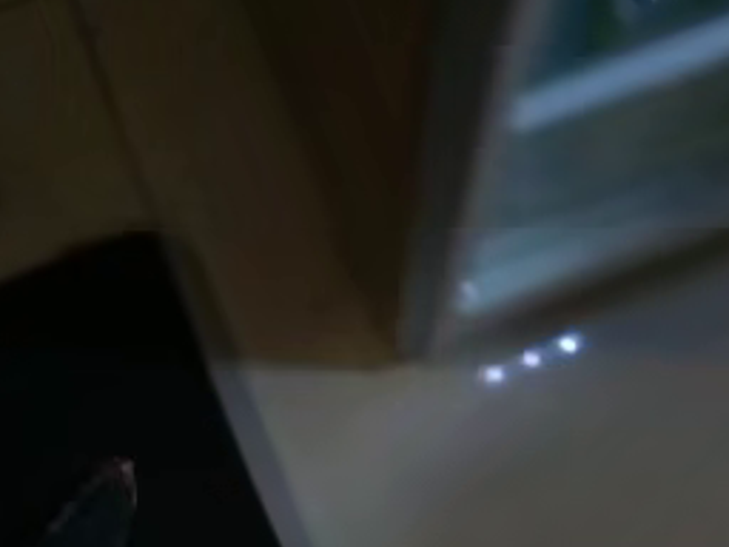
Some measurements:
Q: I need to know: is point (121, 72) nearer the camera than point (542, 4) is?
A: Nope
Q: I'm wondering how far point (653, 223) is from point (121, 72). Report lengths in cm.
A: It comes to 35.3 cm.
Q: I wonder if point (664, 64) is further away from the camera than point (439, 374).
A: Nope
